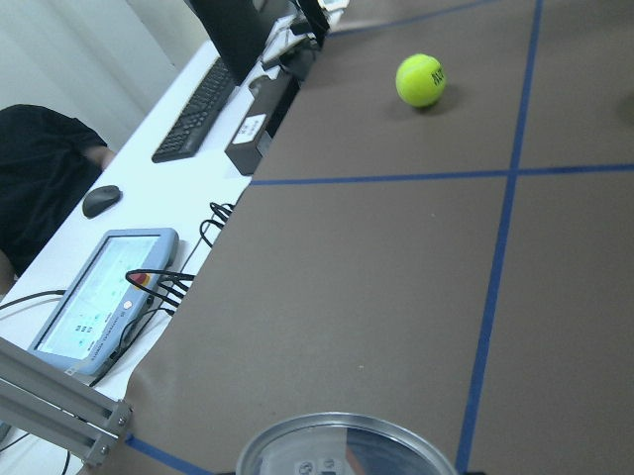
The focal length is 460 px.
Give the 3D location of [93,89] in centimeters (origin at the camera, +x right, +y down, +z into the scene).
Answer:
(-111.7, -75.0, 229.5)

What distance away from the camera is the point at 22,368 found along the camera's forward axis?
0.439 m

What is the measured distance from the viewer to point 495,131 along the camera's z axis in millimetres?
582

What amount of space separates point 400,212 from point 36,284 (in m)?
0.894

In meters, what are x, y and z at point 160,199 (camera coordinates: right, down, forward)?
(-0.355, -0.091, 1.045)

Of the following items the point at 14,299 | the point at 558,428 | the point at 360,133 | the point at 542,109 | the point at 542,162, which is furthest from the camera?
the point at 14,299

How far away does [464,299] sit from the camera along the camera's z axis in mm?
454

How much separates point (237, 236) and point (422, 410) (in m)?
0.372

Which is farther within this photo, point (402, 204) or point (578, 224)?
point (402, 204)

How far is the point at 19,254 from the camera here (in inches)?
52.16

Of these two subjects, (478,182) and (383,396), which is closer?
(383,396)

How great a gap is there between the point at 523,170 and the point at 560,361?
233 millimetres

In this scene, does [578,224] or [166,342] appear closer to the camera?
[578,224]

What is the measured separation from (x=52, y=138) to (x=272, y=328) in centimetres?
121.3

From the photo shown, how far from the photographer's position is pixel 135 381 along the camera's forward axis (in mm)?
567

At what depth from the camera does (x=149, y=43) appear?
2.089m

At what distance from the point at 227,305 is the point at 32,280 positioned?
28.43 inches

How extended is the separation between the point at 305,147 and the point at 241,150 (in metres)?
0.213

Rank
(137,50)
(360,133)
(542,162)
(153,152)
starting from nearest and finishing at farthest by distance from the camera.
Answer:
1. (542,162)
2. (360,133)
3. (153,152)
4. (137,50)

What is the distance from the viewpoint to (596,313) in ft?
1.285

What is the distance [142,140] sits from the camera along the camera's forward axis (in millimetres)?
1300

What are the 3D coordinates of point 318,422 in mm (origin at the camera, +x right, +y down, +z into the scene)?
(1, 88, 222)

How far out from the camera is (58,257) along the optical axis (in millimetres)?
1075
